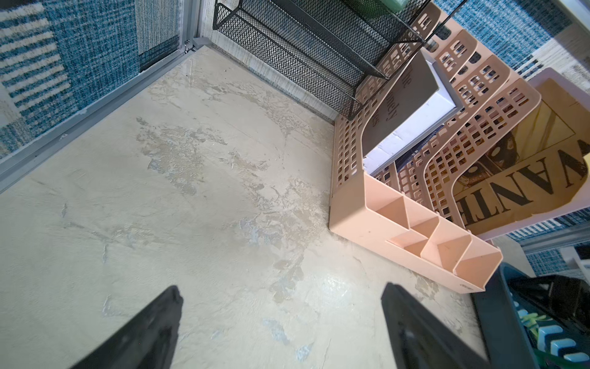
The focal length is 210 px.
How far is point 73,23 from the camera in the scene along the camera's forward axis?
0.27 meters

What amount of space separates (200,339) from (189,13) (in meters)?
0.60

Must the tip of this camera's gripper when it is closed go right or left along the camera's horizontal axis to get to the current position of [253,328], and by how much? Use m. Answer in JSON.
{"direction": "left", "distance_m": 0.038}

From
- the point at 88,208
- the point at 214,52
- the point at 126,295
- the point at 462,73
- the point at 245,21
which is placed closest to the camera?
the point at 126,295

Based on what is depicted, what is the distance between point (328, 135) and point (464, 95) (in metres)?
0.28

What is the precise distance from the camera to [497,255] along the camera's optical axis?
387mm

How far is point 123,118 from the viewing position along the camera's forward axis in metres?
0.31

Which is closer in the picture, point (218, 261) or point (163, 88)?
point (218, 261)

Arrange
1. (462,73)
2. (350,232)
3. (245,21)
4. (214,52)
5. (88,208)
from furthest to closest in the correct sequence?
(214,52), (462,73), (245,21), (350,232), (88,208)

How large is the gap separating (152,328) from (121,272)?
196mm

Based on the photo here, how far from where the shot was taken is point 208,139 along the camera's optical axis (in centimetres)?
35.9

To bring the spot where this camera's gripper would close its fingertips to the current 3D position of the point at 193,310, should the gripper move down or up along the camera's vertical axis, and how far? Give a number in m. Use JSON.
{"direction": "down", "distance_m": 0.083}

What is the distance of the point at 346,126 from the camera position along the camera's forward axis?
0.49 m

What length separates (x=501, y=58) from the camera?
391 millimetres

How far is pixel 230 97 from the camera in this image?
1.450 feet

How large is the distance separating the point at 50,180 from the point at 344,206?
382 mm

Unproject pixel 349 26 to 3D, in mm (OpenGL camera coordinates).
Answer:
(136, 305, -439)

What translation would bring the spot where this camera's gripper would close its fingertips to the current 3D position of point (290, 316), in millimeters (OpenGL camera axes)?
(6, -113, -168)

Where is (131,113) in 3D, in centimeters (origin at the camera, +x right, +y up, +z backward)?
(-24.2, 9.6, -32.2)

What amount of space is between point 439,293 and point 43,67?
2.319 feet

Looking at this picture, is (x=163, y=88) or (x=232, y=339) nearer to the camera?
(x=232, y=339)

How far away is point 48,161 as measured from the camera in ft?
0.79

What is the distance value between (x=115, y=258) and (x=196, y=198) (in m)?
0.11

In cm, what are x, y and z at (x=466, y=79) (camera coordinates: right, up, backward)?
(35.4, 18.3, -40.3)

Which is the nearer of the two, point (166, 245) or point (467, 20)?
point (166, 245)

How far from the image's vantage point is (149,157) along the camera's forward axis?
29.7 centimetres

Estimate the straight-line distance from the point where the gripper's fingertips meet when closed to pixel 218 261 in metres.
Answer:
0.19
